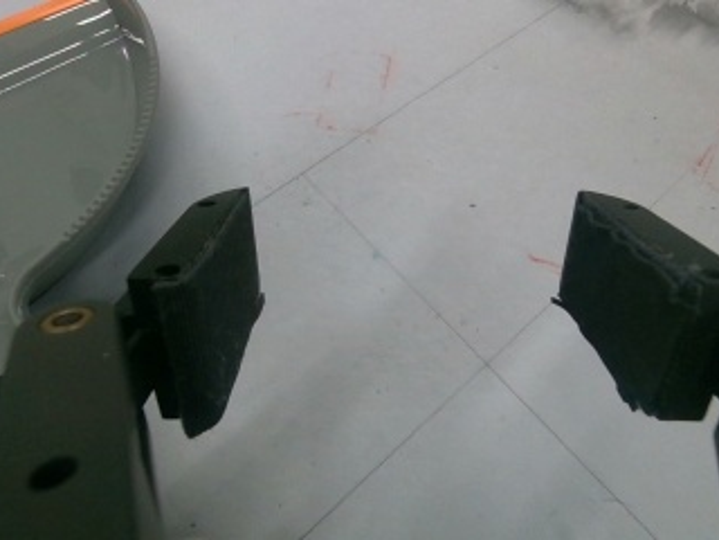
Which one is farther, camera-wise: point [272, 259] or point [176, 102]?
point [176, 102]
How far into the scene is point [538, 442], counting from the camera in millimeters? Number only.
139
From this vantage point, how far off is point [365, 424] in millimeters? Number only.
142
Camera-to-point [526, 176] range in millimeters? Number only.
178
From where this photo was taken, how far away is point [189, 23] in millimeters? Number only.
216
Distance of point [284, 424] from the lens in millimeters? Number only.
142
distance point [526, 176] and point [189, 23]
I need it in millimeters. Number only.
159
